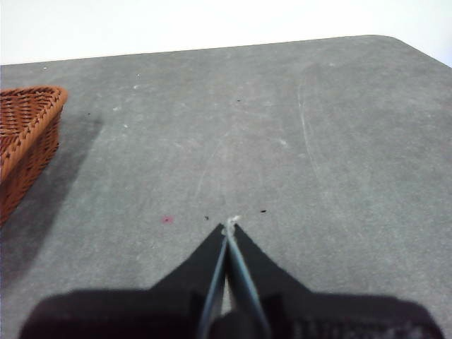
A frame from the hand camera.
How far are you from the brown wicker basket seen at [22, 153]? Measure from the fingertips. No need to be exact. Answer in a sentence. The Euclidean distance from the gripper fingertips to the brown wicker basket is 0.24m.
